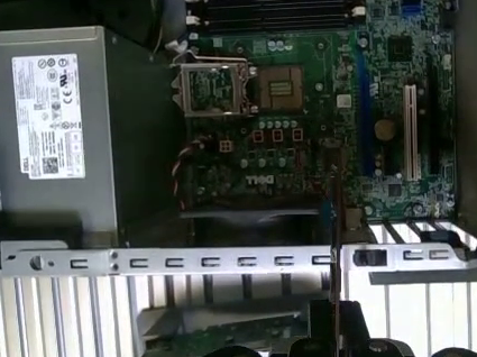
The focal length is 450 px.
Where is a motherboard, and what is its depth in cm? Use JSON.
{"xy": [341, 48], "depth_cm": 40.5}
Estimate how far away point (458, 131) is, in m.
0.401
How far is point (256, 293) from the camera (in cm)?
43.9
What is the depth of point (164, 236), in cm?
30.7
